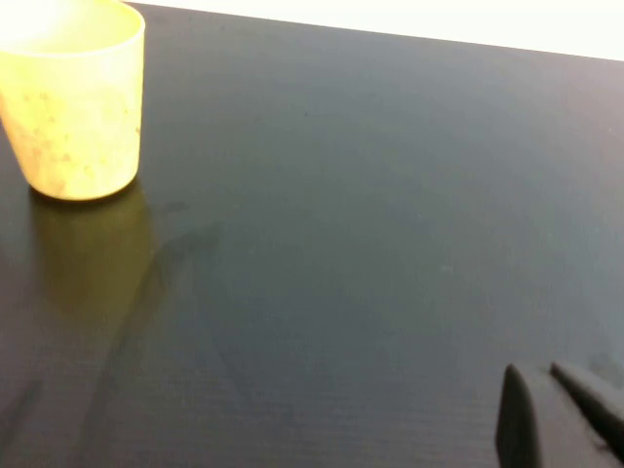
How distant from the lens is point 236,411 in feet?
0.718

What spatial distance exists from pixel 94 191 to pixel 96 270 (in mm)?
50

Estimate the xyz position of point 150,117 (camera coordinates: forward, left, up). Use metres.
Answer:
(0.365, 0.095, 0.076)

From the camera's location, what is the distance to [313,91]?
0.416 metres

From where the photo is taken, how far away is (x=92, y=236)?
0.916 ft

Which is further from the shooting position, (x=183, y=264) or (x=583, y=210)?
(x=583, y=210)

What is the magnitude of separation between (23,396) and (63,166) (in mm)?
111

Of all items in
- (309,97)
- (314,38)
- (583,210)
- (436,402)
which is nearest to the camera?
(436,402)

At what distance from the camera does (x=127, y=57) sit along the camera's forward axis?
0.840 feet

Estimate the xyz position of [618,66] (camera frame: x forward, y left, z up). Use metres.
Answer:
(0.514, -0.273, 0.151)

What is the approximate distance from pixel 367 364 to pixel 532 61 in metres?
0.367

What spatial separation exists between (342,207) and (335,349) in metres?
0.098

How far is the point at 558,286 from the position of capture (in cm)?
29.2

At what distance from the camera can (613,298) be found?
0.290 m

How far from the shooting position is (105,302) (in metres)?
0.250

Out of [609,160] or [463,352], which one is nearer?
[463,352]

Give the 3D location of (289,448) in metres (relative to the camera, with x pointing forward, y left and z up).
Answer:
(0.211, 0.005, -0.074)

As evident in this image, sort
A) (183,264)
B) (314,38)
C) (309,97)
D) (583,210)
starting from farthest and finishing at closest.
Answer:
(314,38)
(309,97)
(583,210)
(183,264)

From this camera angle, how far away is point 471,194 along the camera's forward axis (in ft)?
1.124

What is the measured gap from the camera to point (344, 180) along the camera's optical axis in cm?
33.8

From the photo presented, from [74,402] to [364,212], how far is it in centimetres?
17.2

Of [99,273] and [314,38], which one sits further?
[314,38]

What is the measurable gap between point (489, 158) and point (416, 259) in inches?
4.65
